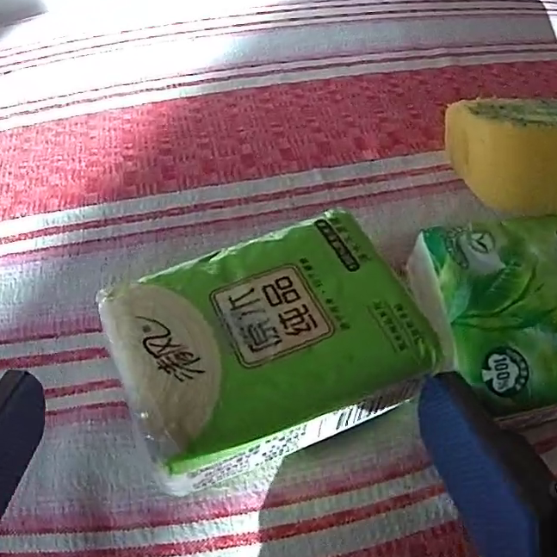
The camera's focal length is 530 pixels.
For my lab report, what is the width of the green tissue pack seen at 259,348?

6.6 cm

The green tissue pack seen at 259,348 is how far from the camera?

10.9 cm

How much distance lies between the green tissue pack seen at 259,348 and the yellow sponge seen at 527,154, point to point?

8.5 cm

